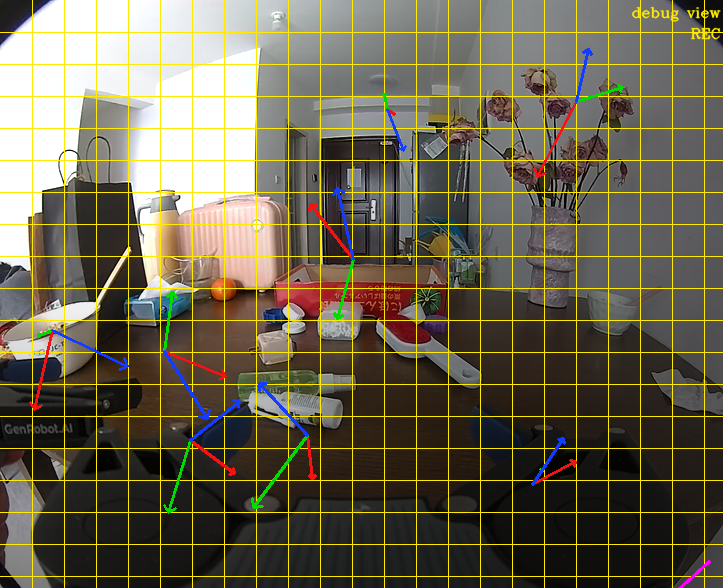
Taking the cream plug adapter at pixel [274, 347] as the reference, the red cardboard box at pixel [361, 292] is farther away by 17.3 cm.
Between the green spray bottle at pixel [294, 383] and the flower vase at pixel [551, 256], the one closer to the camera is the green spray bottle.
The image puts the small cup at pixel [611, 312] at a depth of 52.2 cm.
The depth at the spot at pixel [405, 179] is 464.9 cm.
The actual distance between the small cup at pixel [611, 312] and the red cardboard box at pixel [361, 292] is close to 49.5 cm.
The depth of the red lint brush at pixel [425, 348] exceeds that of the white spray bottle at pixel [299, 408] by 14.4 cm.
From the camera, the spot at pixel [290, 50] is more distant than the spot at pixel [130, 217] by 184.1 cm.
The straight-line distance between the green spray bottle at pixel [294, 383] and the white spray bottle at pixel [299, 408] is 4.6 cm.
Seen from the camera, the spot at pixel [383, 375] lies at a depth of 42.0 cm.
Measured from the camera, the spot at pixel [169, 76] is 247.8 cm away.
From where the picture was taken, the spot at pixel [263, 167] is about 296.4 cm away.
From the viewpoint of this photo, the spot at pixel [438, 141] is 288.3 cm away.
